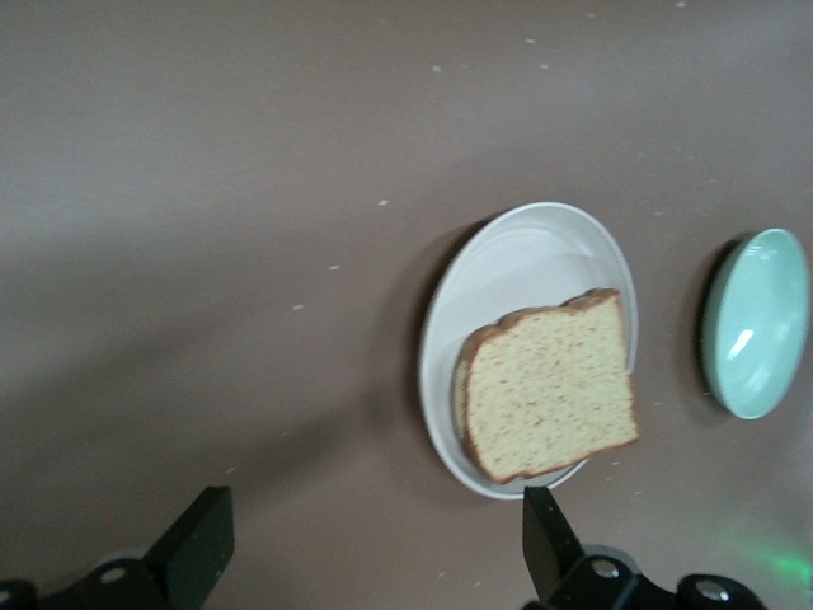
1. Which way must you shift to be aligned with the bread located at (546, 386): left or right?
Right
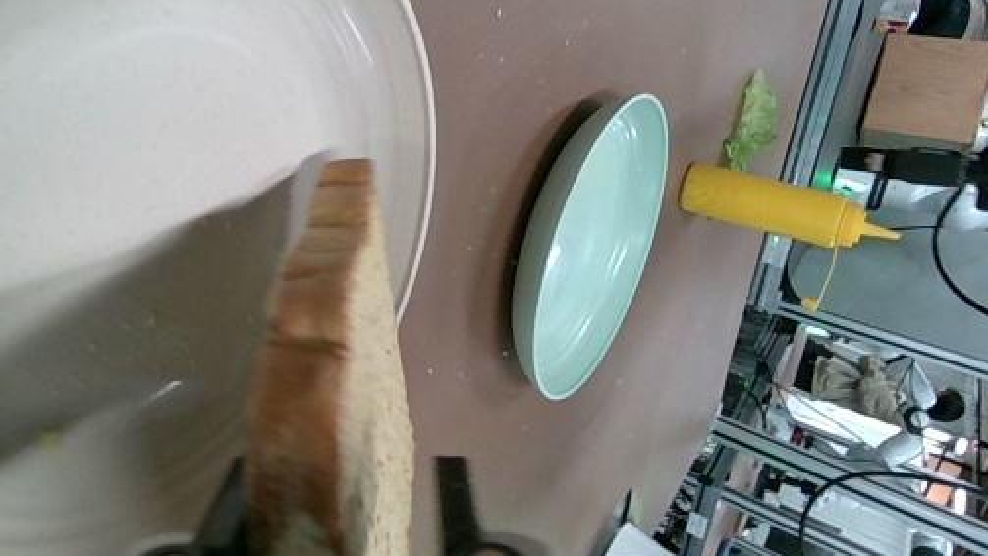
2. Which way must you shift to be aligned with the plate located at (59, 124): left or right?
Left
